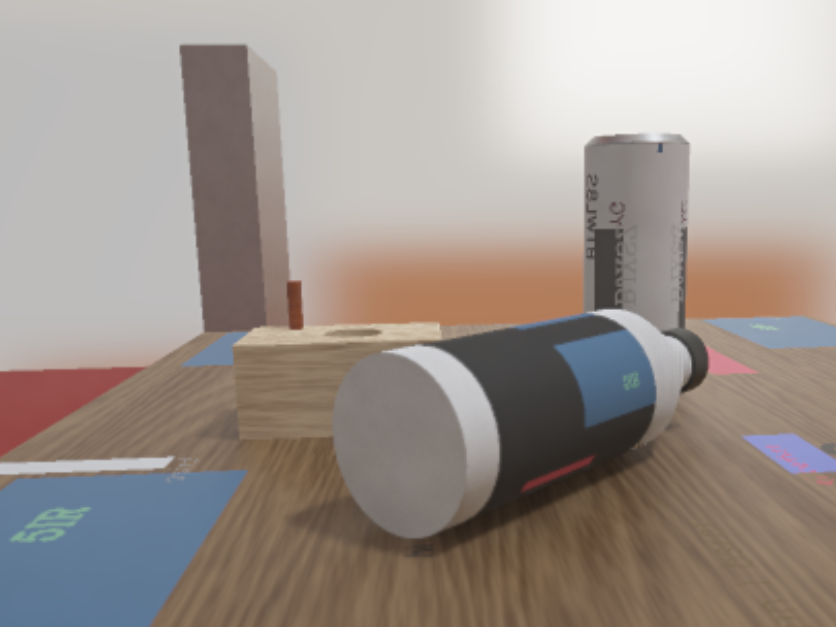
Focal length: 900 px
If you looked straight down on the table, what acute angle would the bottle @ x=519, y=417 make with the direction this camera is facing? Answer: 44°
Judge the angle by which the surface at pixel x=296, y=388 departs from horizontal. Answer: 90°
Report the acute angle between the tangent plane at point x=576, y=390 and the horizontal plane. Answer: 69°
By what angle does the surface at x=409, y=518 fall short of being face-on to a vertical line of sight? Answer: 90°
